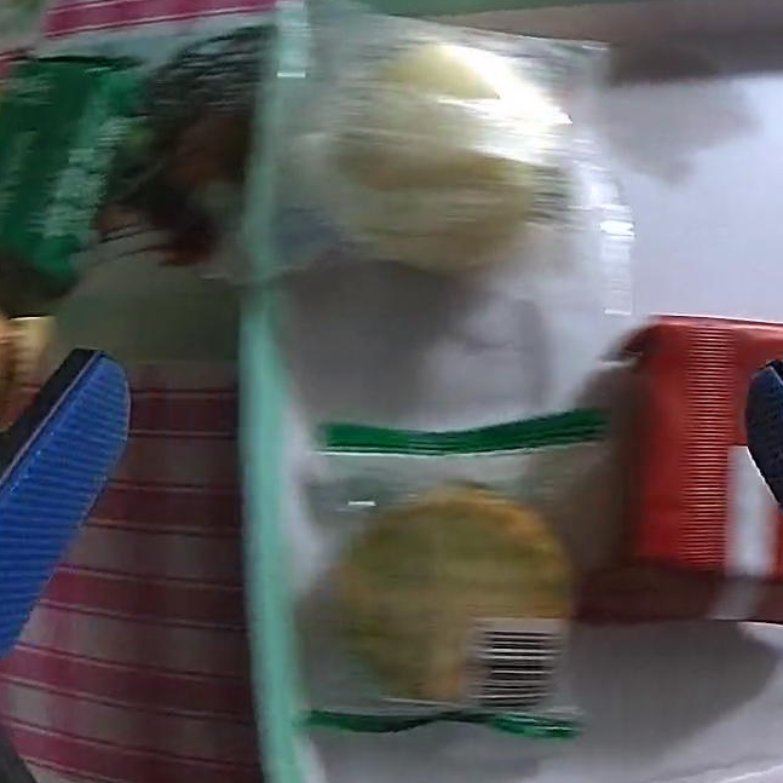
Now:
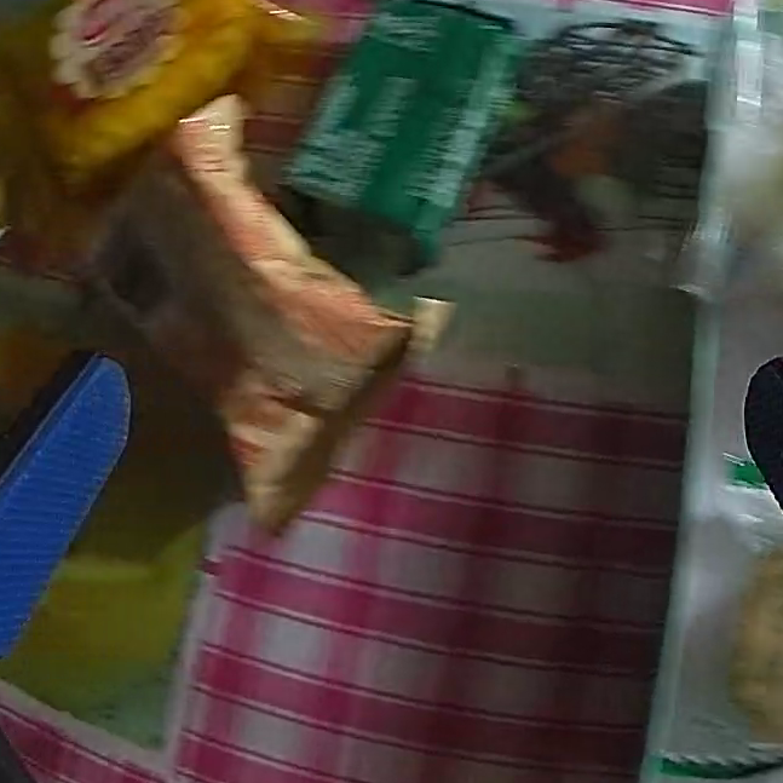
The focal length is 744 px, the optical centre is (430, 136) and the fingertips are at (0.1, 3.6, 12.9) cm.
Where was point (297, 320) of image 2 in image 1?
out of view
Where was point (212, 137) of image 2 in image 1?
out of view
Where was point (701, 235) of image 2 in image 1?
[244, 224]
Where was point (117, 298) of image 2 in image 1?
out of view
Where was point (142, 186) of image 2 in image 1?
out of view
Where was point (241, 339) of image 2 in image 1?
out of view
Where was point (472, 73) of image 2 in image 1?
[78, 115]
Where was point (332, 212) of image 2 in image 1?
out of view
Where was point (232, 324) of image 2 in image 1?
out of view
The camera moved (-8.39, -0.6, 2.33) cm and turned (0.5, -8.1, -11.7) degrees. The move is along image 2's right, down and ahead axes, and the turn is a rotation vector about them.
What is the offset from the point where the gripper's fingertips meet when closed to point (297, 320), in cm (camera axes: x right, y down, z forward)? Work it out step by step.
In image 1: out of view, so can't triangulate
Depth by eye ≈ 14.5 cm
Right of the camera ≈ -2.7 cm
Down from the camera ≈ 3.7 cm
From the fingertips = (right, down, depth) - fingertips = (-2.7, 3.7, 14.5) - (0.1, 3.6, 12.9) = (-2.8, 0.1, 1.6) cm
If I closed now, would that point be between the fingertips? no
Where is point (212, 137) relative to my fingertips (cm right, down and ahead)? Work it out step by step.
In image 1: out of view, so can't triangulate
Depth by eye ≈ 18.7 cm
Right of the camera = (x - centre x) × depth / focal length = (212 - 430) × 18.7 / 744 = -5.5 cm
Down from the camera = (y - centre y) × depth / focal length = (137 - 136) × 18.7 / 744 = 0.0 cm
From the fingertips = (right, down, depth) - fingertips = (-5.5, 0.0, 18.7) - (0.1, 3.6, 12.9) = (-5.6, -3.6, 5.8) cm
If I closed now, would that point be between the fingertips? no
